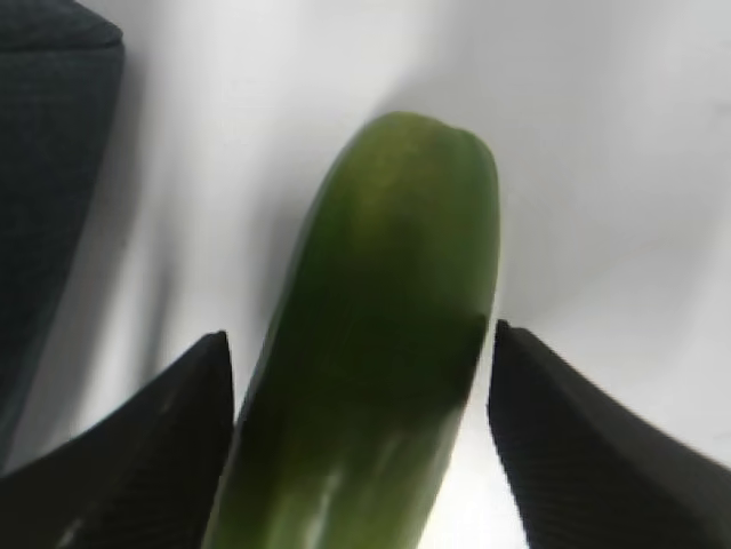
(1) What is the fingertip distance to the cucumber at [354, 405], in m? Roughly is fine. Reply in plain English.
Solution: It measures 0.02 m.
